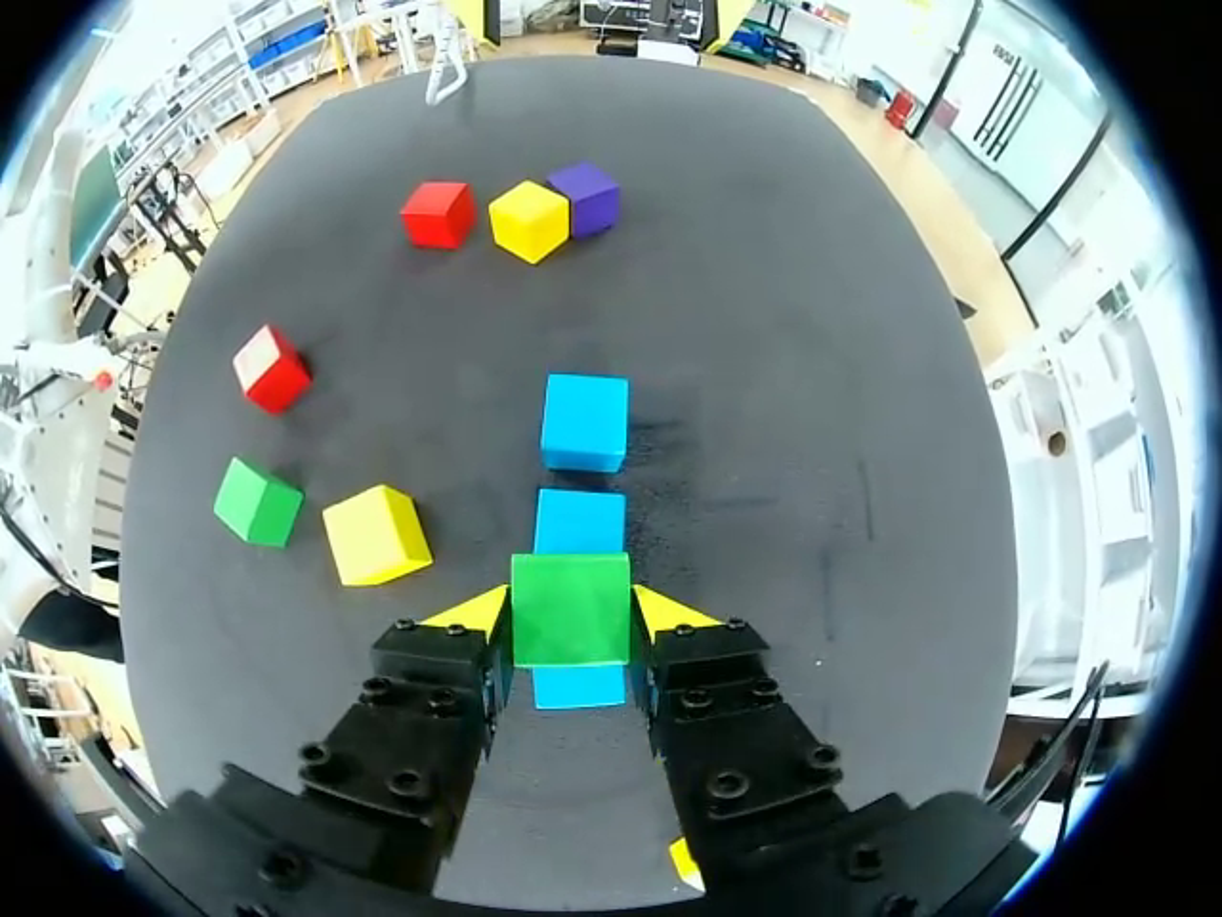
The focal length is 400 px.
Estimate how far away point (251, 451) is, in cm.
16.5
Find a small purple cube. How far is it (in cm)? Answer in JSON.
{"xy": [592, 191], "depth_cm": 18.5}
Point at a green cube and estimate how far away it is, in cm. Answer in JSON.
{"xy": [569, 600], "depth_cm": 9.6}
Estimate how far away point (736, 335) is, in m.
0.193
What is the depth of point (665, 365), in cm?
18.6
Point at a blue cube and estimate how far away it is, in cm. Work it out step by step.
Pixel: (583, 438)
Opposite edges: (544, 421), (627, 426)
Size in pixels = √((627 - 544)² + (426 - 421)²) = 83 px
Real size ≈ 3.0 cm
Distance from the camera = focal length · real size / size in pixels = 400 · 3.0 / 83 = 14.5 cm
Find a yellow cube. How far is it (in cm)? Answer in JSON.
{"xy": [375, 533], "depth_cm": 12.8}
